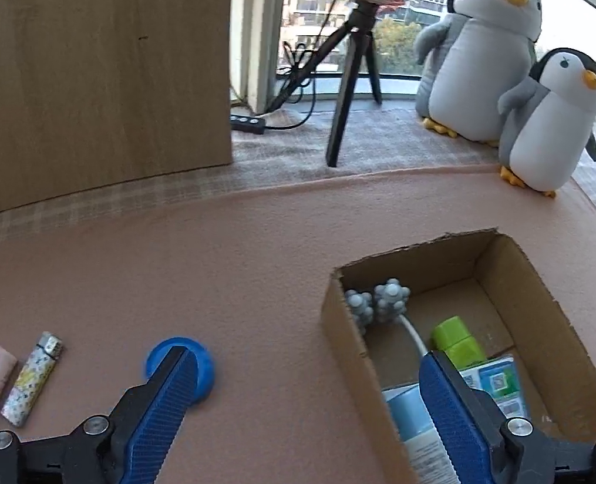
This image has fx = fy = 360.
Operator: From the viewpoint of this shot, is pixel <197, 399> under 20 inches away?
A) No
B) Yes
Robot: B)
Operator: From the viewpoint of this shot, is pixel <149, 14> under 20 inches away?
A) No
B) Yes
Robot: B)
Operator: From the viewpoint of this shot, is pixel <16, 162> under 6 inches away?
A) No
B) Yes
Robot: A)
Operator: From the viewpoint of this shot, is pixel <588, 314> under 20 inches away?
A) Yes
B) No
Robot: A)
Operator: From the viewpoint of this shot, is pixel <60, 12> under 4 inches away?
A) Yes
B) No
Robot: B)
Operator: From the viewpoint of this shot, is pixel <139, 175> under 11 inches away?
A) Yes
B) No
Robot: B)
